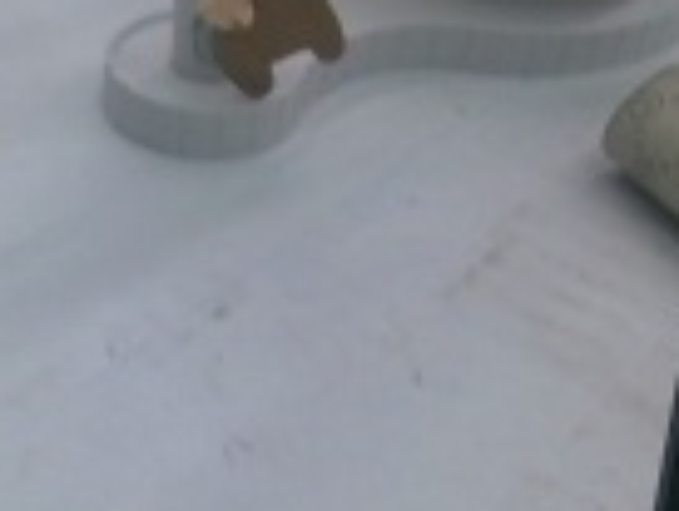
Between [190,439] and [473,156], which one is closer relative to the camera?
[190,439]

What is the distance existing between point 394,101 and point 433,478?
0.464 feet

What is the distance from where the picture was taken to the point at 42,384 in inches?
9.17

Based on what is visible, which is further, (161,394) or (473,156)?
(473,156)

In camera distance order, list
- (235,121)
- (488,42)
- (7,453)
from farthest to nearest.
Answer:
(488,42) > (235,121) > (7,453)

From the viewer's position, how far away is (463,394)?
25.0cm

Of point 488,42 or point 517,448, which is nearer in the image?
point 517,448

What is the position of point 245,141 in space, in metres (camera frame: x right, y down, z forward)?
(-0.027, -0.031, 0.305)

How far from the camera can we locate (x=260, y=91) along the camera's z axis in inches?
11.98

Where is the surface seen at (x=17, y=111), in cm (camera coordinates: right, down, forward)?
(-9.4, -4.2, 30.8)

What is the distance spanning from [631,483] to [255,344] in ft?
0.29

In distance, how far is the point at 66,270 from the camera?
0.26 meters

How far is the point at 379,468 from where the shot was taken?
0.23 metres

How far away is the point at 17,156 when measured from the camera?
0.959 feet

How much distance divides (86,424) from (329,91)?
14.6cm

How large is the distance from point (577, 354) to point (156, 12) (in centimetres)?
16.0

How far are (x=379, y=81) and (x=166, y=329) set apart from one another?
0.13 metres

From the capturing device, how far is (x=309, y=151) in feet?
1.02

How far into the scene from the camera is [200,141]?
300 millimetres

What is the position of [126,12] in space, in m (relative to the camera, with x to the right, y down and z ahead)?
(-0.071, -0.079, 0.356)

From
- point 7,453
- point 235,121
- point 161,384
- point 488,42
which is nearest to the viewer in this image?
point 7,453

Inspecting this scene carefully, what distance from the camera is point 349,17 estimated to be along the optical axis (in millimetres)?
345

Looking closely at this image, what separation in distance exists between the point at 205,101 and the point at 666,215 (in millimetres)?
129
